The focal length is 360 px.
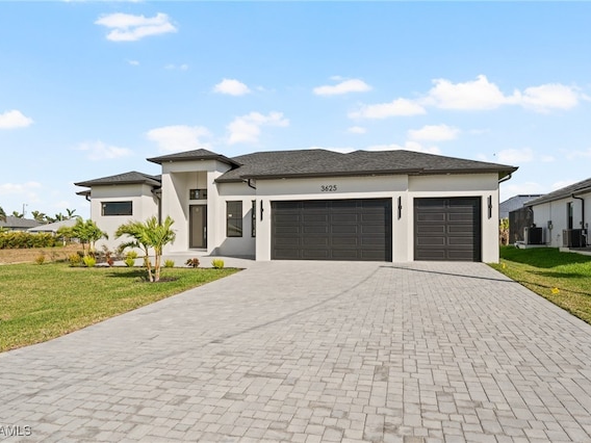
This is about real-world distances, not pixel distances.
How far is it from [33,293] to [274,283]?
7044 mm

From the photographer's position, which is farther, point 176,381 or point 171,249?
point 171,249

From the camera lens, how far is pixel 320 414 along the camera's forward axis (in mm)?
3316

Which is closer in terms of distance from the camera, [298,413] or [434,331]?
[298,413]

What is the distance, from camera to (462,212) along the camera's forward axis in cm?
1624

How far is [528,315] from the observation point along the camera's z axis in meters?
7.00

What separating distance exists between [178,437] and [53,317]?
5928 mm

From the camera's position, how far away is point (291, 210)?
17593mm

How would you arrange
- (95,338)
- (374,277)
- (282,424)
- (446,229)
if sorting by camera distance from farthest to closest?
(446,229)
(374,277)
(95,338)
(282,424)

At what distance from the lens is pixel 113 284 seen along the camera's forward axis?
11601 mm

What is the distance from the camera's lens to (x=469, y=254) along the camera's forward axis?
16199mm

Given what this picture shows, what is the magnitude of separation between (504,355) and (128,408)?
15.4 ft

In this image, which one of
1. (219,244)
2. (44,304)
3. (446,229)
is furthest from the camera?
(219,244)

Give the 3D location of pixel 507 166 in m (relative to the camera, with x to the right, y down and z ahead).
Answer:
(9.05, -2.33, 15.29)

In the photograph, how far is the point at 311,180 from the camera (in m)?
17.3

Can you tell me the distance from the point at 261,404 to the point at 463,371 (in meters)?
2.48

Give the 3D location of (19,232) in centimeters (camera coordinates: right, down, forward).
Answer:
(-2133, 85, 2722)

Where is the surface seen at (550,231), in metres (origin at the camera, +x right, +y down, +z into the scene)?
(18.32, 0.72, 25.69)

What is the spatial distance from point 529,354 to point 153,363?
5082mm

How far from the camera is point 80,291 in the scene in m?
10.4

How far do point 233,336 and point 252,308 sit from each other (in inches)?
78.2

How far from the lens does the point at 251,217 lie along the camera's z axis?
68.0 ft

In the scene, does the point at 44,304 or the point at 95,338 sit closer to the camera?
the point at 95,338
